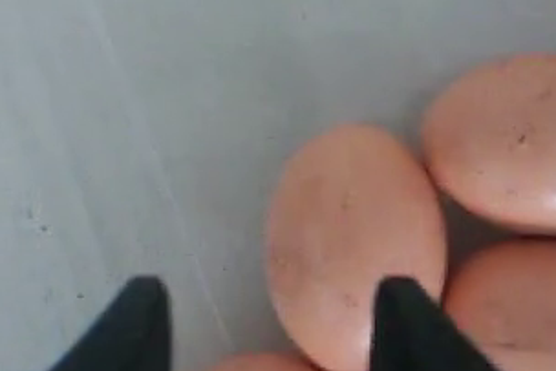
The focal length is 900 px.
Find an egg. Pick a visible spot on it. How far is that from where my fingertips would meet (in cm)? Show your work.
Where the fingertips would meet: at (275, 340), depth ≈ 12.0 cm
Egg: at (357, 216), depth ≈ 19.5 cm
Forward = object depth − fingertip depth = 19.5 − 12.0 = 7.5 cm
Right of the fingertips ≈ 1.7 cm
Down from the fingertips ≈ -0.7 cm
Straight-line distance = √(forward² + right² + down²) = √(7.5² + 1.7² + (-0.7)²) = 7.7 cm
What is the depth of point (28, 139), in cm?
24.7
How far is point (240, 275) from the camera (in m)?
0.24
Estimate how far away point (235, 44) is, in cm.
24.3
